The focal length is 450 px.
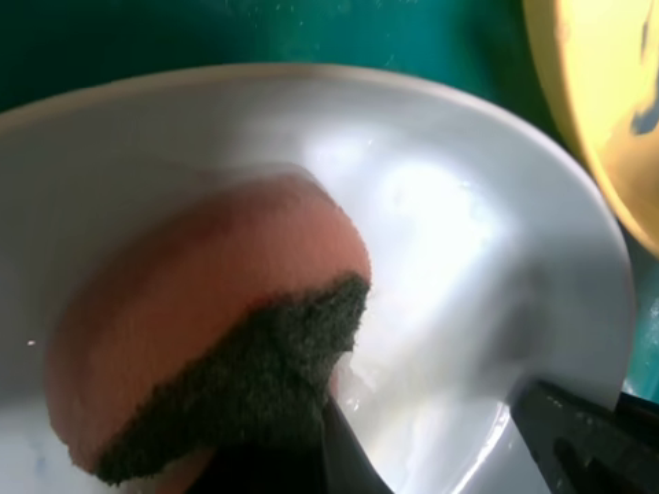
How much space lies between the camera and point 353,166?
0.273ft

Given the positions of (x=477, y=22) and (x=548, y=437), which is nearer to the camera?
(x=477, y=22)

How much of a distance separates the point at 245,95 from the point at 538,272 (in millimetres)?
81

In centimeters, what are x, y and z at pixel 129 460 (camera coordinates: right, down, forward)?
(-3.4, 3.6, 7.2)

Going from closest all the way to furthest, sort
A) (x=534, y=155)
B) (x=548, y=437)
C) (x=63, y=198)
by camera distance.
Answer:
1. (x=63, y=198)
2. (x=534, y=155)
3. (x=548, y=437)

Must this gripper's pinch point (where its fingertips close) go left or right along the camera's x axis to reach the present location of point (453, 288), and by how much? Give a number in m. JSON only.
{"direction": "right", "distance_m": 0.039}

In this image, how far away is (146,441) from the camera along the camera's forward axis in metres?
0.071

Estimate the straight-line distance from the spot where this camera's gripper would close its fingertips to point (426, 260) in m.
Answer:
0.044

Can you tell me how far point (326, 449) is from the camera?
2.59 inches

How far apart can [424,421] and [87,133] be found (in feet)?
0.355

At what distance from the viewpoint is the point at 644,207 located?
11.3 centimetres

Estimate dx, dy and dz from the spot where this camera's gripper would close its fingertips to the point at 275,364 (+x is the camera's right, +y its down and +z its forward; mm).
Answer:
(1, -15, -22)

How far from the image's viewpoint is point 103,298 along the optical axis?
70 millimetres

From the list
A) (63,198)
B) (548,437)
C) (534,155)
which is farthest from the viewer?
(548,437)

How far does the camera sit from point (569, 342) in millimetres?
117

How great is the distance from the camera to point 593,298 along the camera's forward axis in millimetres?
109

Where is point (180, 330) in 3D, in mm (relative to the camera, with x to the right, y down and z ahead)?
(-24, 13, 69)

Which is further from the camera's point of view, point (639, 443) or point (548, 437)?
point (548, 437)

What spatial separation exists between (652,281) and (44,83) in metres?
0.163

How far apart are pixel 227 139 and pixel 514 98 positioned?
59 millimetres

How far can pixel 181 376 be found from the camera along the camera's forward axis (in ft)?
0.229

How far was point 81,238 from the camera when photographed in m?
0.068

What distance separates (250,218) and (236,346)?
0.069ft

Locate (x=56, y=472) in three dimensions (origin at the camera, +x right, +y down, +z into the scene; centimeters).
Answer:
(-5.3, 4.4, 8.2)

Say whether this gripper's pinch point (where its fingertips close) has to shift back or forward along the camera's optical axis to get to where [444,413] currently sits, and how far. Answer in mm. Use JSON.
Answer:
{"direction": "forward", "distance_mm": 31}

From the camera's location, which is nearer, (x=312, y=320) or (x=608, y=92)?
(x=312, y=320)
